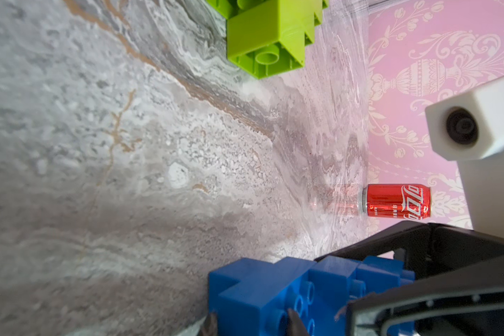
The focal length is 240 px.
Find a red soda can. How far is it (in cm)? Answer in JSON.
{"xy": [397, 201], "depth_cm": 46.0}
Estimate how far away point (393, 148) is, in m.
0.606
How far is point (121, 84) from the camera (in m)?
0.080
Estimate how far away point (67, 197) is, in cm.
6.8
